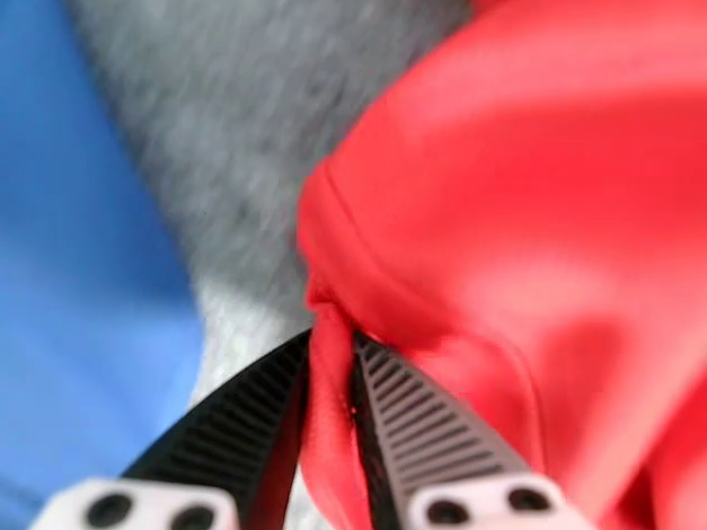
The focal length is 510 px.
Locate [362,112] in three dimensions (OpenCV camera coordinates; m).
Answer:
(0.002, -0.033, 0.109)

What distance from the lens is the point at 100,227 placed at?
113 mm

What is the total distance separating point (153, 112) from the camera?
4.28 inches

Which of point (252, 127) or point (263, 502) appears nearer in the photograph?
point (263, 502)

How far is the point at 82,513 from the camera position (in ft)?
0.222

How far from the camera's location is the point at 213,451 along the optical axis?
85 mm

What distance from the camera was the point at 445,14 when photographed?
0.101 meters

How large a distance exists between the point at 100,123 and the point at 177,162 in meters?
0.017

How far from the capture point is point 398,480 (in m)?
0.081

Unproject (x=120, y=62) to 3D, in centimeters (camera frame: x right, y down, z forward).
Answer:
(-4.8, -4.2, 10.5)

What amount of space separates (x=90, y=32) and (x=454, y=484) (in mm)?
109

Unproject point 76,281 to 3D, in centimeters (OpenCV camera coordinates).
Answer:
(-6.4, 0.4, 11.7)

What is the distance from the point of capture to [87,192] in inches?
4.32

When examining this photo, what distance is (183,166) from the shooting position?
113 millimetres

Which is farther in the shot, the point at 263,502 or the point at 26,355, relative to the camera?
the point at 26,355

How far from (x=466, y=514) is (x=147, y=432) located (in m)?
0.095

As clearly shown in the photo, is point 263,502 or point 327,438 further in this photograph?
point 327,438

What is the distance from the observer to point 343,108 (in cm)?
10.9

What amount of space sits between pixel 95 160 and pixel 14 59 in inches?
0.93

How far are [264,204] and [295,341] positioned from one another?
0.107ft
